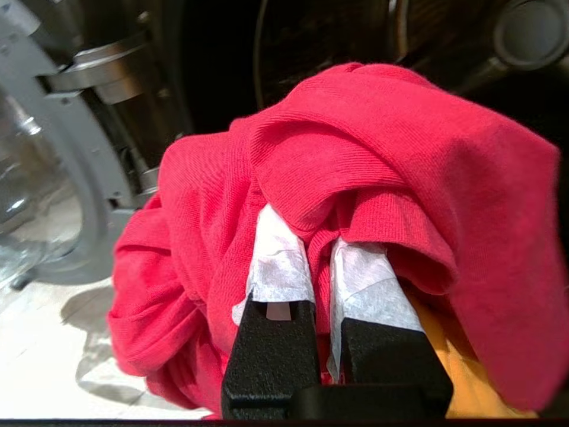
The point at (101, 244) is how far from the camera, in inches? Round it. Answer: 21 inches
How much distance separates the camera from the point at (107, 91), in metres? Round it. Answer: 0.39 metres
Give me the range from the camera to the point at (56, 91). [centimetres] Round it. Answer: 37 centimetres
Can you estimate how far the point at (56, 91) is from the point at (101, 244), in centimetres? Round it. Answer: 23 centimetres
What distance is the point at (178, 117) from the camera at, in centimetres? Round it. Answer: 42 centimetres
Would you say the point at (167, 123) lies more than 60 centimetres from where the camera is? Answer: nope
